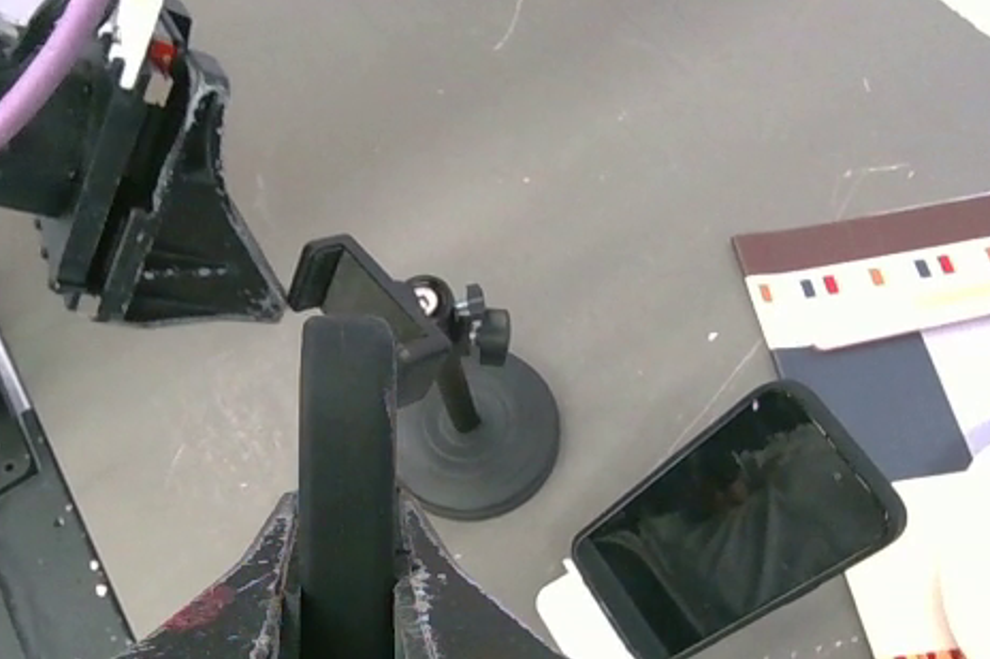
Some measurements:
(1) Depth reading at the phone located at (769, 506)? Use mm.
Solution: 337
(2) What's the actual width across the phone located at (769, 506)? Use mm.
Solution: 73
